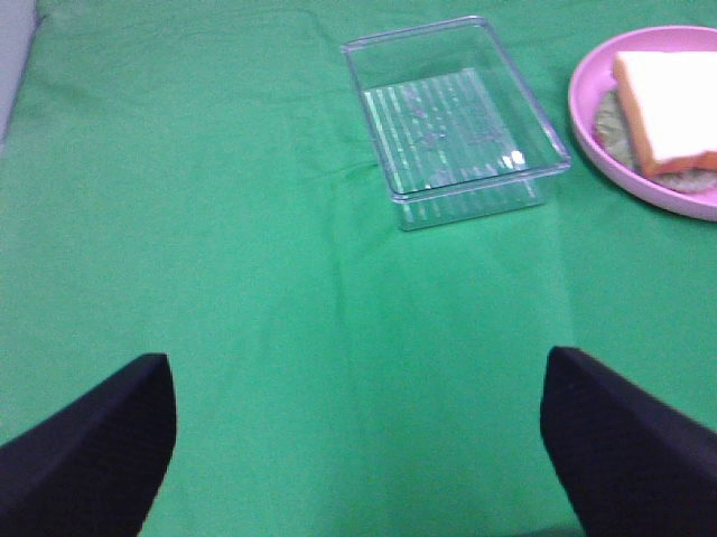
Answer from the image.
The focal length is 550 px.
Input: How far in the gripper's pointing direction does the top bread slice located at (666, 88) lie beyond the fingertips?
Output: 346 millimetres.
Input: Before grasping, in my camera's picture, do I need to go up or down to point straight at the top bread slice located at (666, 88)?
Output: Camera frame says up.
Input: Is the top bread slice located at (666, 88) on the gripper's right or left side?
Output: Right, as far as I can tell.
